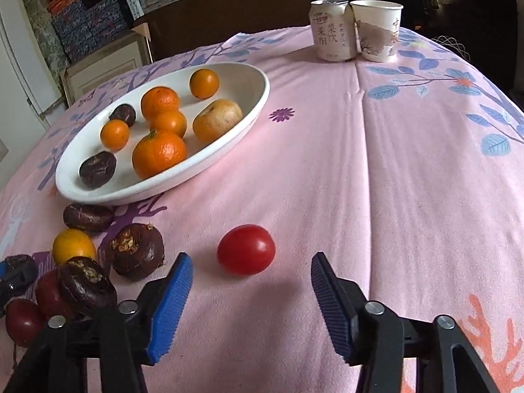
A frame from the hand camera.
What is the depth value of the yellowish fruit @ column 222, row 114? Tell me briefly. Answer: The yellowish fruit @ column 222, row 114 sits about 19.8 centimetres away.
How far would I have to move to get from the small red tomato @ column 247, row 250 to the yellowish fruit @ column 222, row 114 in a straight line? Tell me briefly. Answer: The distance is about 11.6 centimetres.
Please work out how wide the small red tomato @ column 247, row 250 is. Tell me briefly. Answer: About 3.0 centimetres, judging by the image.
Need depth of the small red tomato @ column 247, row 250 from the camera. Tell me briefly. Answer: 13.0 centimetres from the camera.
